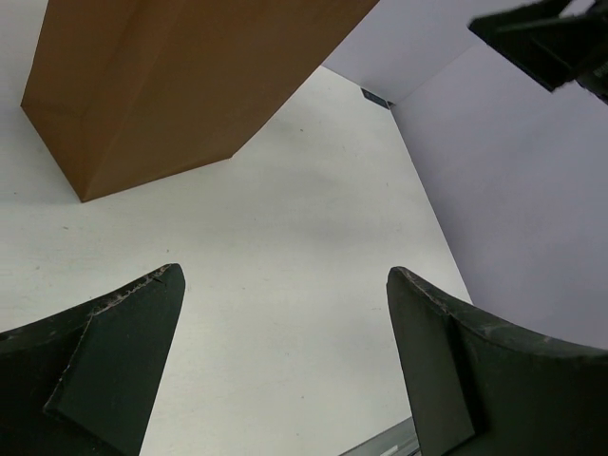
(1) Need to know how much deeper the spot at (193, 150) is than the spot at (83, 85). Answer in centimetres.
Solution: The spot at (193, 150) is 12.2 centimeters farther back.
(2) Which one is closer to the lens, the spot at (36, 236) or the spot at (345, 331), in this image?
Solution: It looks like the spot at (36, 236) is nearer.
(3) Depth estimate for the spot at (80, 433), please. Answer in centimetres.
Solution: Roughly 8.3 centimeters from the viewpoint.
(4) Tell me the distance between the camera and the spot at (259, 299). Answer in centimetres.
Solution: It's roughly 43.8 centimeters from the lens.
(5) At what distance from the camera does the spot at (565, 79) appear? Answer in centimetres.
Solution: The depth is 34.6 centimeters.
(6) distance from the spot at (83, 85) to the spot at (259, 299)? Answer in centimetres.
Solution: 27.4 centimeters or so.
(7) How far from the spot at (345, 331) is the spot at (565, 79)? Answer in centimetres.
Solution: About 37.2 centimeters.
